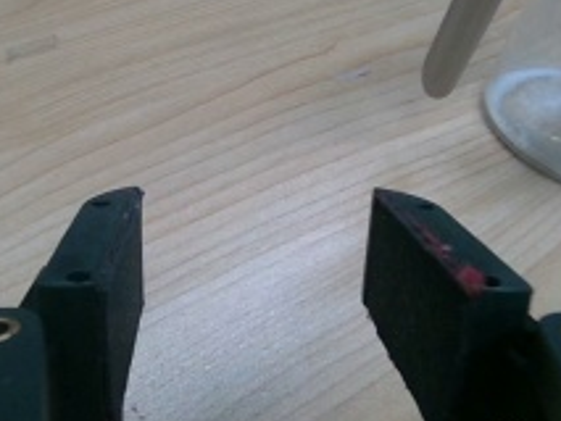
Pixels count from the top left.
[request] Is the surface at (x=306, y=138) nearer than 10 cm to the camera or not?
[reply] No.
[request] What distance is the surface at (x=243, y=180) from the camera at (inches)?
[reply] About 7.1 in.
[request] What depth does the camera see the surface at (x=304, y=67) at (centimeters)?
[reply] About 23.0 cm.
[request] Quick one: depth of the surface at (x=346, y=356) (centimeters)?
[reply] About 14.5 cm.
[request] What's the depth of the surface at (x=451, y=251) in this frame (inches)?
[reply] About 3.2 in.
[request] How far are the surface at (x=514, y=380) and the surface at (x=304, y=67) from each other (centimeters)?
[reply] About 17.6 cm.
